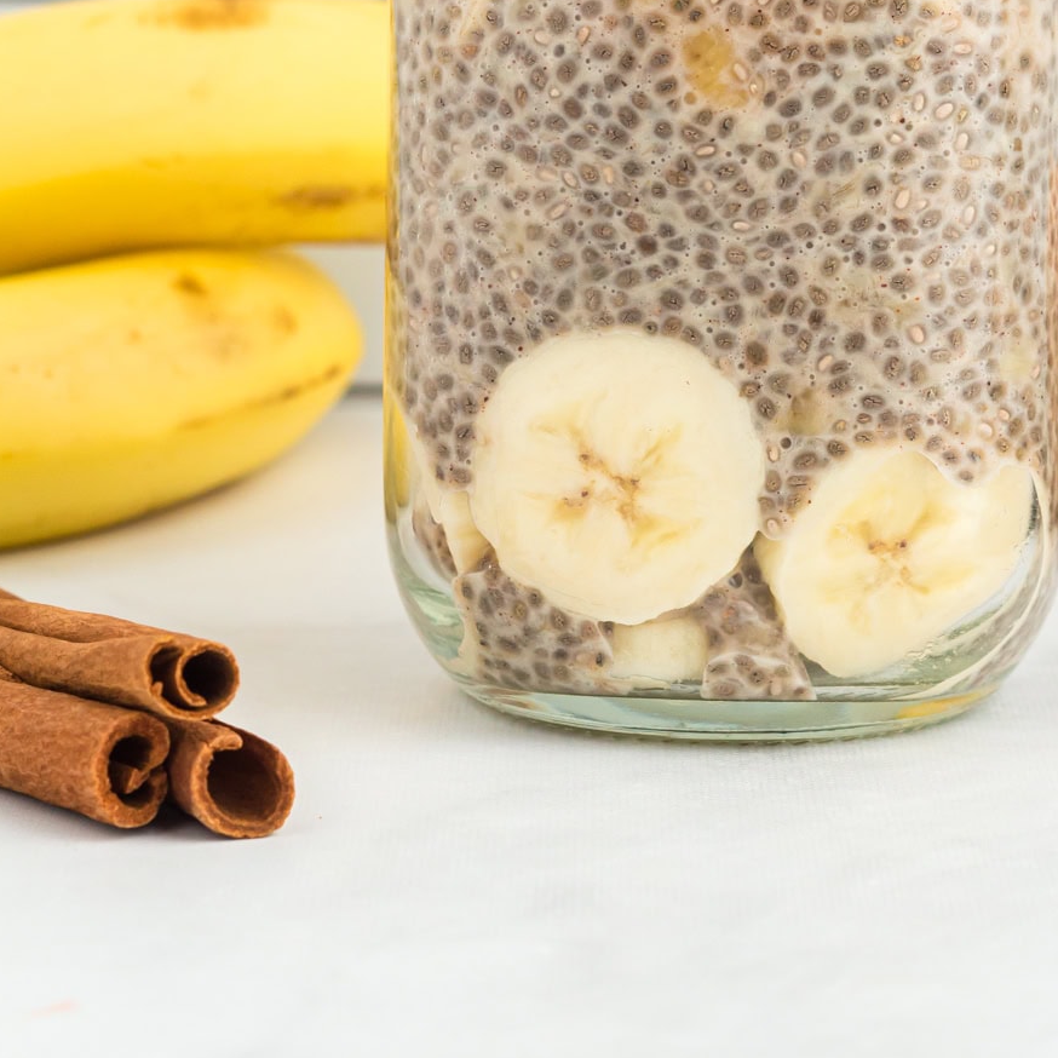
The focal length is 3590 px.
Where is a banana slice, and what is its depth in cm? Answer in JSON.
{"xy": [616, 473], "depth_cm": 40.5}
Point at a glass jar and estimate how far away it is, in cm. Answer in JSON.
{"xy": [728, 119], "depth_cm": 40.2}
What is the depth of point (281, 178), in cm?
52.9
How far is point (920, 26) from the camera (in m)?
0.406
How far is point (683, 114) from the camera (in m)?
0.402
